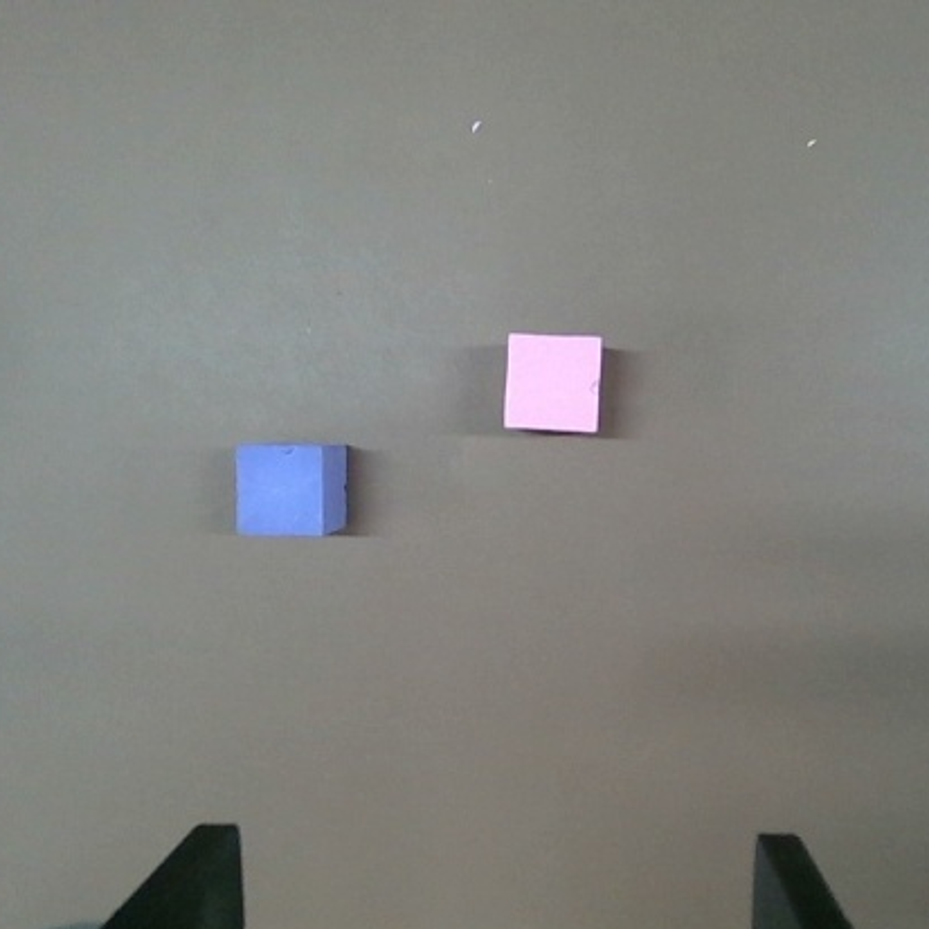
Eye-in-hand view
forward reach from fingertips to the pink block seen at 554,372 (centimetres): 40.4
the pink block seen at 554,372 L-R distance from jaws (centimetres): right by 1.0
tool-frame up/down offset to the pink block seen at 554,372 (centimetres): up by 14.0
